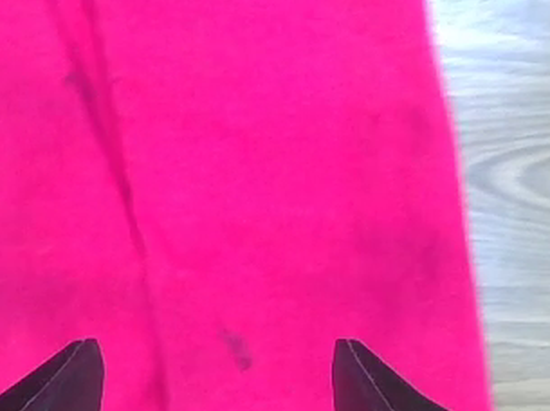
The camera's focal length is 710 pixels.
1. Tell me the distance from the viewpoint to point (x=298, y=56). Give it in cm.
Point (x=298, y=56) is at a depth of 24.8 cm.
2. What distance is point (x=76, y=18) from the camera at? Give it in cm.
The distance from the camera to point (x=76, y=18) is 23.7 cm.
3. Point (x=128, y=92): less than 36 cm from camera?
Yes
